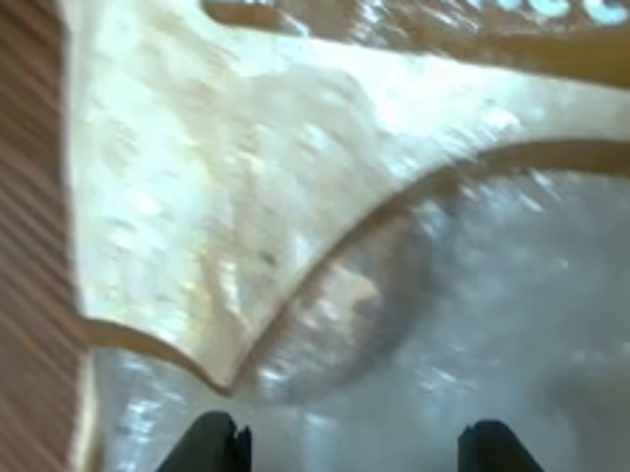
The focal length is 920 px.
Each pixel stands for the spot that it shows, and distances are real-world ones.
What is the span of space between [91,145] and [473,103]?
0.061m

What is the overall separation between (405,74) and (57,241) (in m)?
0.088

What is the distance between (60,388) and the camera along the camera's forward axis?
182 mm

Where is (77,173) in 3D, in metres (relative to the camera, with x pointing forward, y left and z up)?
(0.148, 0.037, 0.010)

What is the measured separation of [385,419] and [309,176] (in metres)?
0.038

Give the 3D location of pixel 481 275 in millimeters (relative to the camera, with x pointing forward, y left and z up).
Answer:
(131, -24, -5)

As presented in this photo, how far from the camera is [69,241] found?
182 millimetres

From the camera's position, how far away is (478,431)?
8.9 centimetres

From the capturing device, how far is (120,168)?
144 mm

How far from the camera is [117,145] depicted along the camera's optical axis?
14.3cm

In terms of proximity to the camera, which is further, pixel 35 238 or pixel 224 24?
pixel 35 238

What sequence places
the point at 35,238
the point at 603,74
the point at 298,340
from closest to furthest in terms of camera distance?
the point at 603,74 → the point at 298,340 → the point at 35,238

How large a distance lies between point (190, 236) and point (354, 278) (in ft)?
0.088

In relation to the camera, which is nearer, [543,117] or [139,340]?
[543,117]

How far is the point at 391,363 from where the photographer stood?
0.138 metres

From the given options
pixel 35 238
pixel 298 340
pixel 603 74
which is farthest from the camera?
pixel 35 238

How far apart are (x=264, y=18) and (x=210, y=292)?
4.2 cm

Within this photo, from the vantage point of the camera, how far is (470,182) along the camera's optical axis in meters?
0.127

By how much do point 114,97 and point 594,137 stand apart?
0.072 m

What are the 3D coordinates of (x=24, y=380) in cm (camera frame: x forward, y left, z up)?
(18.6, 5.6, -2.7)

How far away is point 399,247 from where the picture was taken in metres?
0.133

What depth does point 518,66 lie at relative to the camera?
0.120m

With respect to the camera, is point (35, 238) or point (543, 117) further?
point (35, 238)
